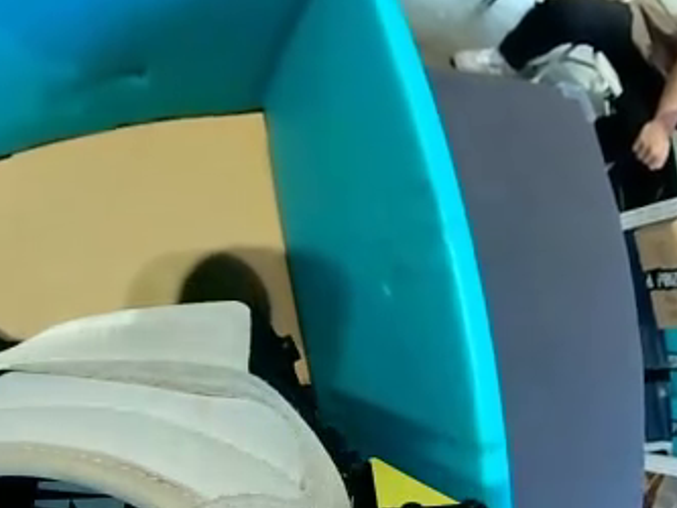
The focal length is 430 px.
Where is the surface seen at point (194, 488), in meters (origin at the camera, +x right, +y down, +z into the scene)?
(-0.027, 0.043, 0.068)

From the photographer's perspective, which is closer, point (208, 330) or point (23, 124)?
point (208, 330)

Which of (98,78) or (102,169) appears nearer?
(98,78)

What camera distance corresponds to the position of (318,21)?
0.466ft

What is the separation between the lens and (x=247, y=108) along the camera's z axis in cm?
22.6

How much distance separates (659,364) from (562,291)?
3.519 ft

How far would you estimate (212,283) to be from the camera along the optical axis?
208 mm

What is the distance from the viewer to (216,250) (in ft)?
0.694

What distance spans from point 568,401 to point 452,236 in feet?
0.873

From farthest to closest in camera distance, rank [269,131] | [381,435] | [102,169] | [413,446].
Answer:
[269,131]
[102,169]
[381,435]
[413,446]

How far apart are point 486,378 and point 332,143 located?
0.313 feet

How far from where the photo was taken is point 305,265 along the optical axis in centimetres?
19.8

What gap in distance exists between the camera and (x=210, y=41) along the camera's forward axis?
0.160 metres

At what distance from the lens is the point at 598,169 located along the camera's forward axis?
34.8 cm

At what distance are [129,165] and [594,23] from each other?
1265 millimetres

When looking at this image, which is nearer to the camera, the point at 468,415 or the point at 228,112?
the point at 468,415

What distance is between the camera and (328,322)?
18.0cm

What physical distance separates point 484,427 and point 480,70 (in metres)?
1.489

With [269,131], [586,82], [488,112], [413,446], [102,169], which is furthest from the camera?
[586,82]

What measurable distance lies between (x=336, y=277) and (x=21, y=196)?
17.2cm

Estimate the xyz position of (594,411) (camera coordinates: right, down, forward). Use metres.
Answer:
(0.216, 0.126, 0.294)

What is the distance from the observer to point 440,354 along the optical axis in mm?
105

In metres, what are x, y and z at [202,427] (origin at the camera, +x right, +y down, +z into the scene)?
(-0.028, 0.035, 0.080)
